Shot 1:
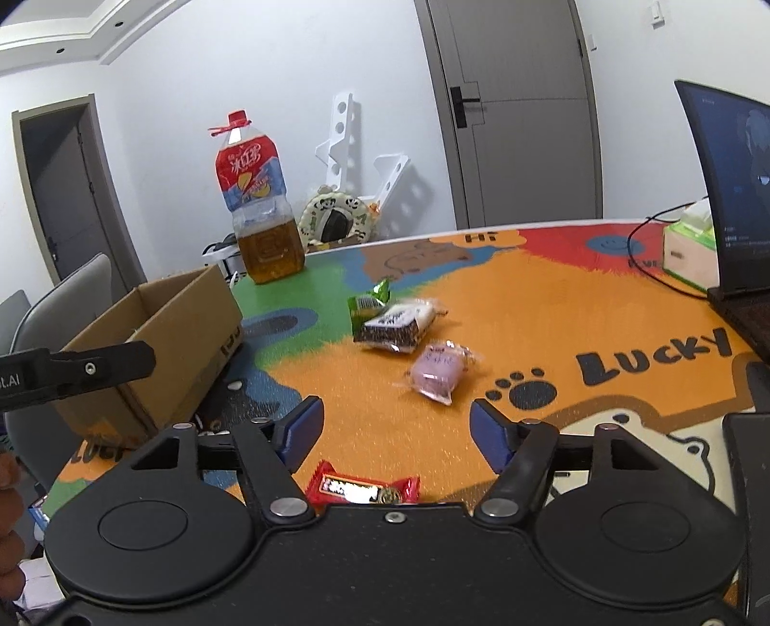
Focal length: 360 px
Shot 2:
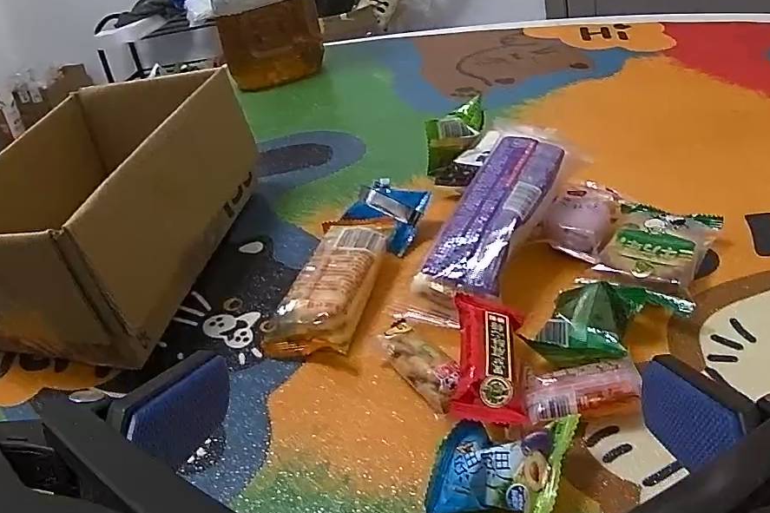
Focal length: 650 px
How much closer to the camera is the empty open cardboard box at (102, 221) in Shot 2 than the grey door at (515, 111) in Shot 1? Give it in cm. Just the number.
128.0
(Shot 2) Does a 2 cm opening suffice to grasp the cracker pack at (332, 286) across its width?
nope
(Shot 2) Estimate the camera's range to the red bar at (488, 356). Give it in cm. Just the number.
27.2
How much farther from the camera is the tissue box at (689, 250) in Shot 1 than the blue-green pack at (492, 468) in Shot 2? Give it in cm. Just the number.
7.2
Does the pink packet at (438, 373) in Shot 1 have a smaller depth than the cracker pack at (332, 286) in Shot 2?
yep
